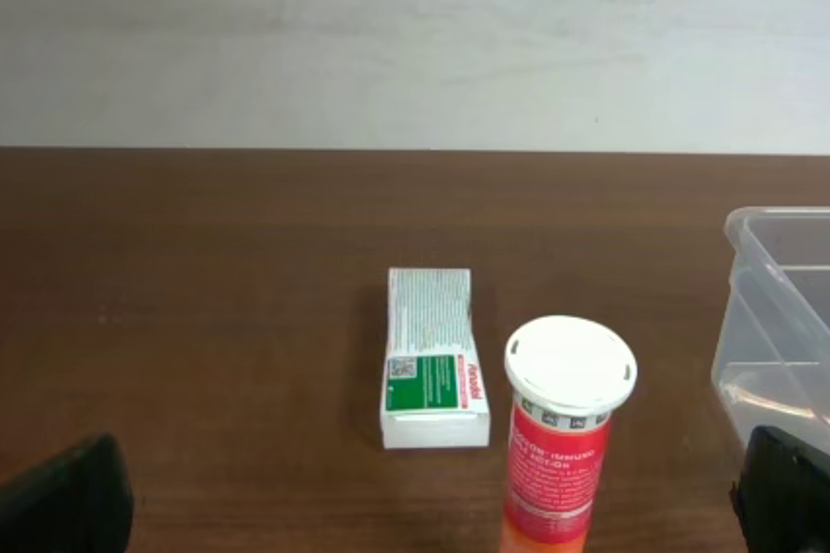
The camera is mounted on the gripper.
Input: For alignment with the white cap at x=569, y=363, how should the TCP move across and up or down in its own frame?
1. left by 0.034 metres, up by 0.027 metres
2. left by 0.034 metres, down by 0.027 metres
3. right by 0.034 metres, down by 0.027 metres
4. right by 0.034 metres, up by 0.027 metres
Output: 3
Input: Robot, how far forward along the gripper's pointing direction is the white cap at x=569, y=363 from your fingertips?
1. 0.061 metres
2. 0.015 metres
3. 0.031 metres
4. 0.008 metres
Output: 1
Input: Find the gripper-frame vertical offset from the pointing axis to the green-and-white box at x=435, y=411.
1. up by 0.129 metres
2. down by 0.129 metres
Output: 2
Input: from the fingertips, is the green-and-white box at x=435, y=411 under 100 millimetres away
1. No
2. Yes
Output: 1
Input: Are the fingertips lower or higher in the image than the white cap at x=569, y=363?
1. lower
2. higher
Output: 1
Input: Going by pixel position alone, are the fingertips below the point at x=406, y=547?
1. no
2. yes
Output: 1
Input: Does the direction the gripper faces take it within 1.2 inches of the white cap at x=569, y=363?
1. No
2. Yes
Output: 1
